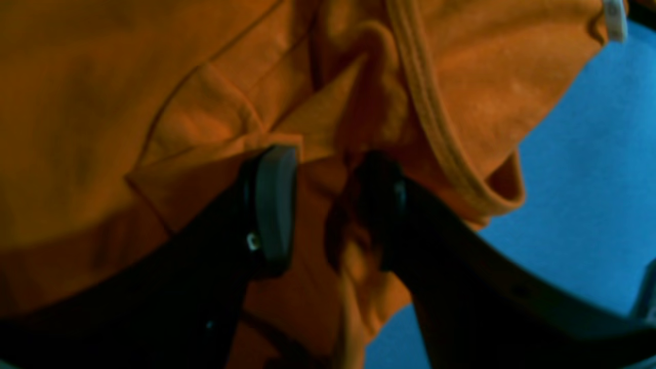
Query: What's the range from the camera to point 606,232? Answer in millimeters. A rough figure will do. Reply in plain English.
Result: The camera is separated from point 606,232 by 140 millimetres.
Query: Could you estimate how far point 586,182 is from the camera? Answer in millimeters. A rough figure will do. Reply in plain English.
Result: Point 586,182 appears at a camera distance of 136 millimetres.
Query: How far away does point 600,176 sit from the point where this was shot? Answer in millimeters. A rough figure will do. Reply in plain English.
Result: The range from the camera to point 600,176 is 137 millimetres.
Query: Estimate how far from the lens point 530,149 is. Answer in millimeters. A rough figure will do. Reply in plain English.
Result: Point 530,149 appears at a camera distance of 132 millimetres.
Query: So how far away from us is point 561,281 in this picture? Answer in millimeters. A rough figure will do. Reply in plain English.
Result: The estimated depth of point 561,281 from the camera is 138 millimetres.
